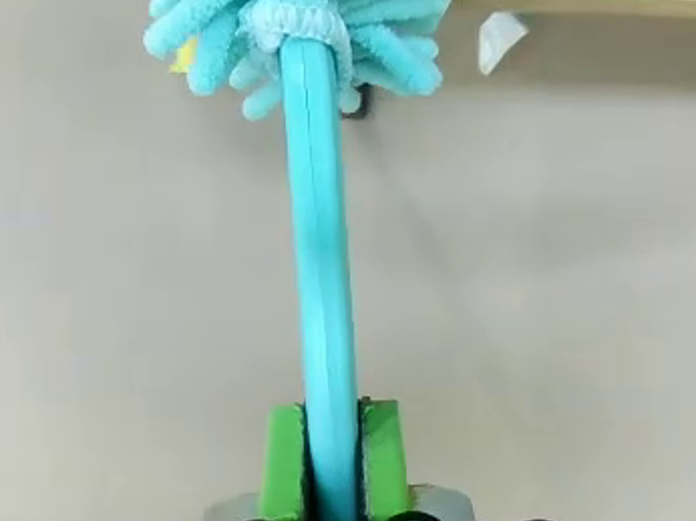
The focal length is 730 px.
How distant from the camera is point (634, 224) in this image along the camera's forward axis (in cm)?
33.7

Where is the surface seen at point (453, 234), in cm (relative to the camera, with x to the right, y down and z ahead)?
(5.2, -1.3, 35.4)

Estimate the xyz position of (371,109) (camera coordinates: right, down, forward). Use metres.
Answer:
(0.012, -0.075, 0.361)

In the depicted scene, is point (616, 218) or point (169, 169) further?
point (169, 169)

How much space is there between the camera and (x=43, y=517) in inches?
15.69

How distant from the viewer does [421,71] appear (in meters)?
0.15

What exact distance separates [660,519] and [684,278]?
0.400 ft

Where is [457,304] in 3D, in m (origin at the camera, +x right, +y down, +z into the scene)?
(0.054, 0.022, 0.354)

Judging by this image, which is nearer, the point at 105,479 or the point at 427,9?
the point at 427,9

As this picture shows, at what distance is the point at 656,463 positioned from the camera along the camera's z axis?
0.34 m

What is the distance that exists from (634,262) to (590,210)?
0.03m

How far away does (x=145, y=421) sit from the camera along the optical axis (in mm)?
385

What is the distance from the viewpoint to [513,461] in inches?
13.70

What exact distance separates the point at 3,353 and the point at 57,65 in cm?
17.6

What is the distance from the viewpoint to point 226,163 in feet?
1.23

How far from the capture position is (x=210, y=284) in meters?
0.38

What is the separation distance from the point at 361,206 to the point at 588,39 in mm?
143

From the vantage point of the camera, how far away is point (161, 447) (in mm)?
383

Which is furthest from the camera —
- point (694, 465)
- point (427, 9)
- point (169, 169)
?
point (169, 169)

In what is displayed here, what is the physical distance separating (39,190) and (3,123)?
0.05 metres

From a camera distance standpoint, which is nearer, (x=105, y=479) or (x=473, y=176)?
(x=473, y=176)

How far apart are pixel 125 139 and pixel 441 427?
22.8cm

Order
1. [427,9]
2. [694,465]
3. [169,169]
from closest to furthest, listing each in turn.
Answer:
[427,9], [694,465], [169,169]
